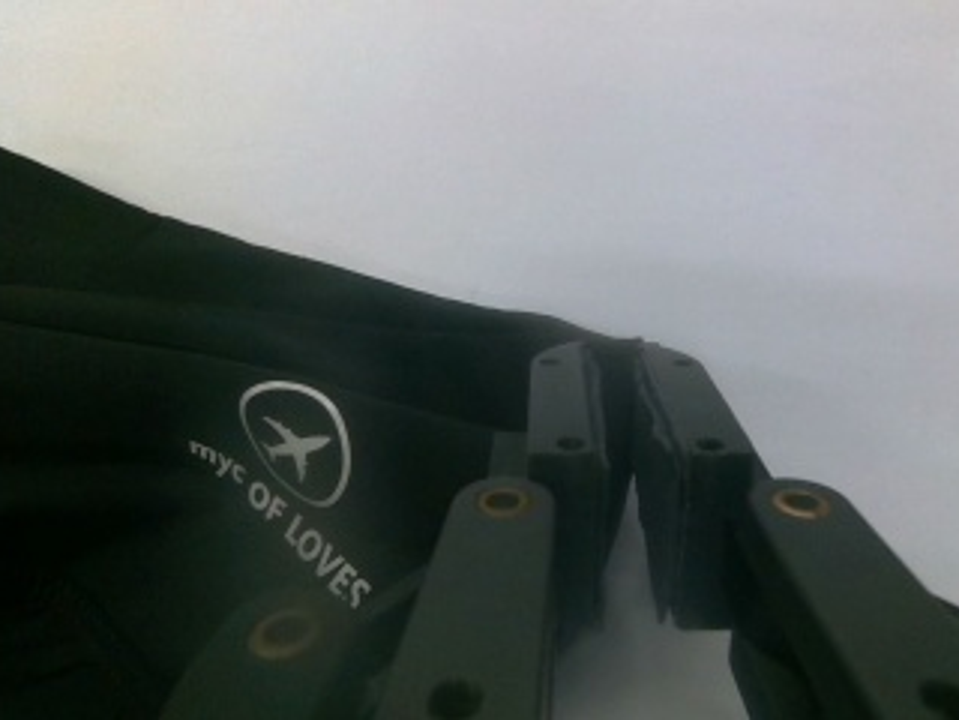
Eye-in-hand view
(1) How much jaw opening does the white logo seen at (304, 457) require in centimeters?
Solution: 1.5 cm
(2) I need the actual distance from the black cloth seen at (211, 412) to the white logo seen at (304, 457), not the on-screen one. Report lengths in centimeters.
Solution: 2.4 cm
